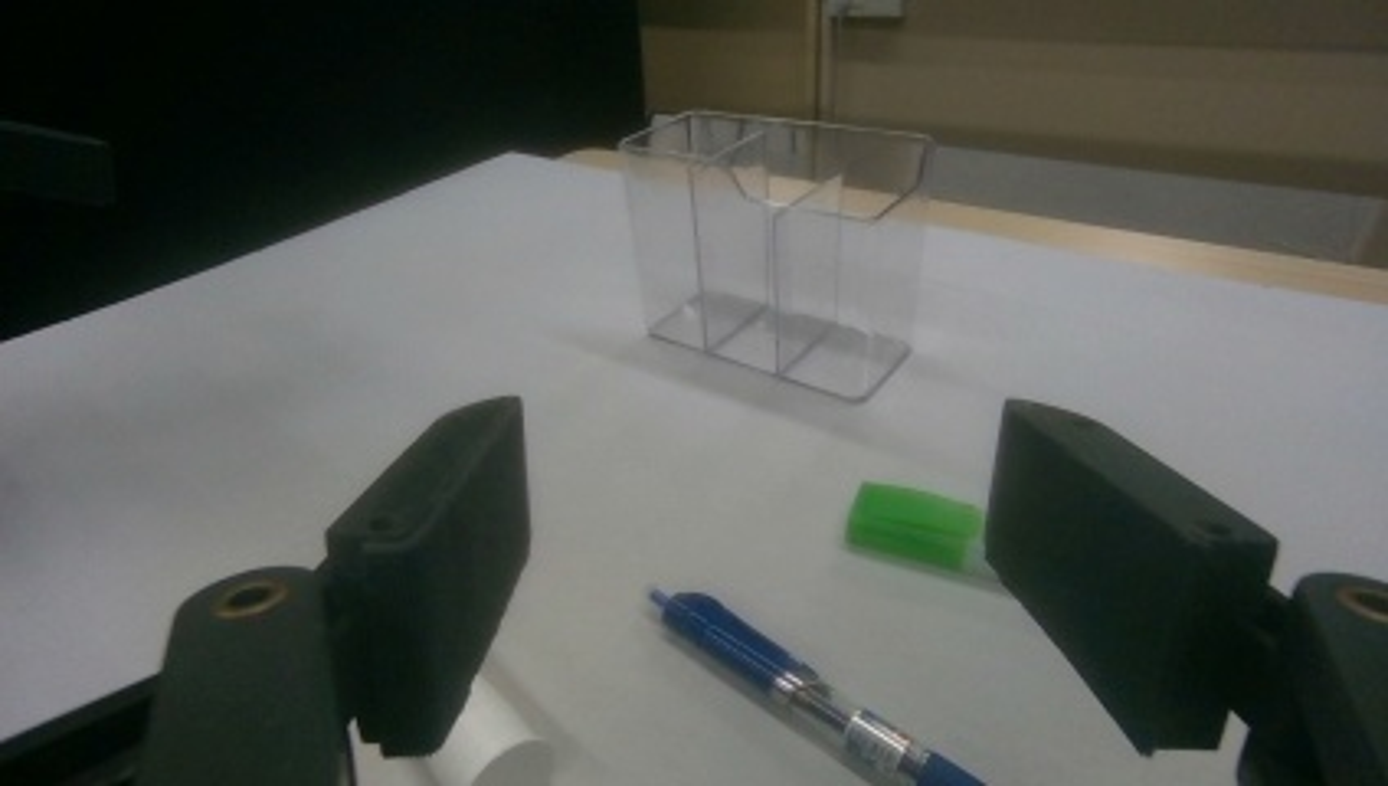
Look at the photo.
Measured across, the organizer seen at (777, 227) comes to 13.0 cm.
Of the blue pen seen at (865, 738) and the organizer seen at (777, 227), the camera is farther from the organizer.
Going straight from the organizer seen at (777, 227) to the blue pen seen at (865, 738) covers 19.0 cm.
